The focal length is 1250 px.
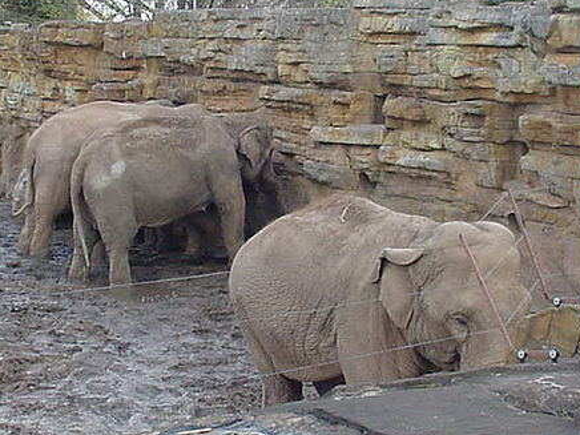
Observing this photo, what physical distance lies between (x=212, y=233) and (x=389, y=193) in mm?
4281

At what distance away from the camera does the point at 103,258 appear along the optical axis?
16991mm

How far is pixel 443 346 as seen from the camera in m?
7.60

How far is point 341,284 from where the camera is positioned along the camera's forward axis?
8.77 meters

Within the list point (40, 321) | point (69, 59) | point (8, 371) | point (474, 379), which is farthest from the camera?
point (69, 59)

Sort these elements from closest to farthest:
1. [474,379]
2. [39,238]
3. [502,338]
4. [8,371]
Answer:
[474,379], [502,338], [8,371], [39,238]

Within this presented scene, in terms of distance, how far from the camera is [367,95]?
14.2 meters

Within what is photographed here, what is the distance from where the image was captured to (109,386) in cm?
1065

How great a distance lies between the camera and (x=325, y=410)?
4174mm

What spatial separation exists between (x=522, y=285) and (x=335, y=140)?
22.9 ft

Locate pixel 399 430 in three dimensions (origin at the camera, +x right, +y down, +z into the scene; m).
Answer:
(0.34, 0.66, 3.90)

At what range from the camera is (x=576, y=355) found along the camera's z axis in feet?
18.9

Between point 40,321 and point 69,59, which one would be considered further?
point 69,59

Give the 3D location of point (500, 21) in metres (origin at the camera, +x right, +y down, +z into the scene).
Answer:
(1.98, -1.84, 11.79)

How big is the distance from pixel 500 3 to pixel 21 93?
1218cm

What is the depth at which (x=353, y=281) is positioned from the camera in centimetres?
863

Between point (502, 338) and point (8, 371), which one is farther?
point (8, 371)

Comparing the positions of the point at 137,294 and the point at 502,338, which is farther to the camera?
the point at 137,294

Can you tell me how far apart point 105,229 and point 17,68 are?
8.90 m

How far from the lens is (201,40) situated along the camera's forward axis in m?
17.7

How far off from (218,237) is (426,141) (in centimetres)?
502

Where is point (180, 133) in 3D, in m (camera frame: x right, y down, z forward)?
(-1.38, -1.05, 15.66)

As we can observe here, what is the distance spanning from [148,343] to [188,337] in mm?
484
